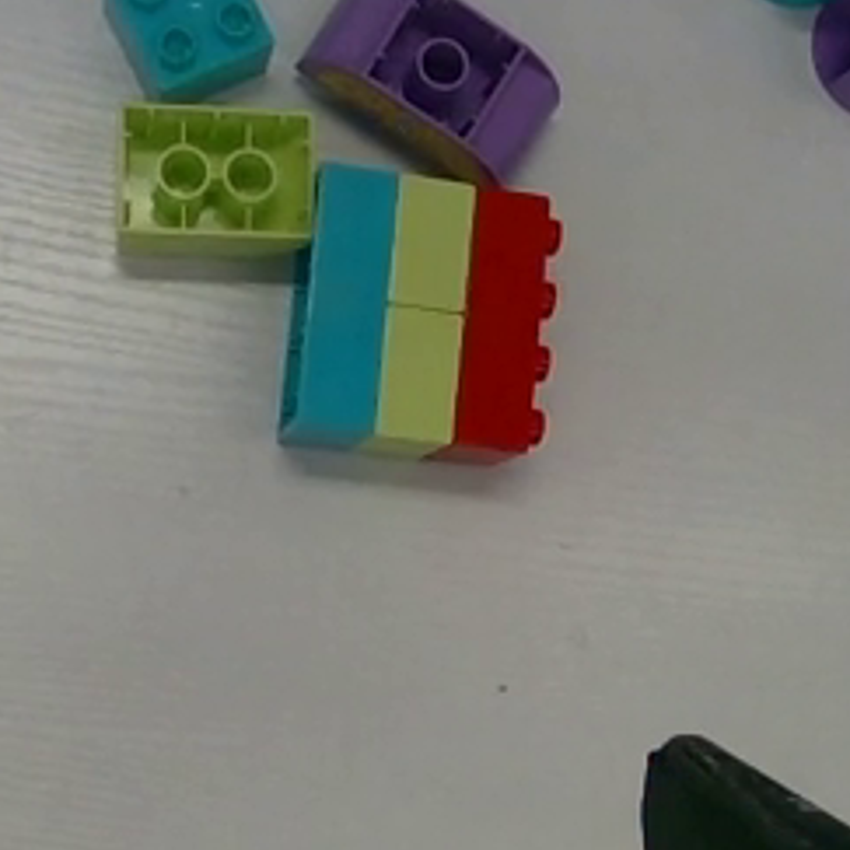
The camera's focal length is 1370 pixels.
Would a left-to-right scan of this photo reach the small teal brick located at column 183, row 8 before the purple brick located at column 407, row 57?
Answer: Yes.
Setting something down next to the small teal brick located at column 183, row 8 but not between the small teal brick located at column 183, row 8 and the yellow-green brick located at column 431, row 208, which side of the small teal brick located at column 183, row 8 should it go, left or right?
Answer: Left.
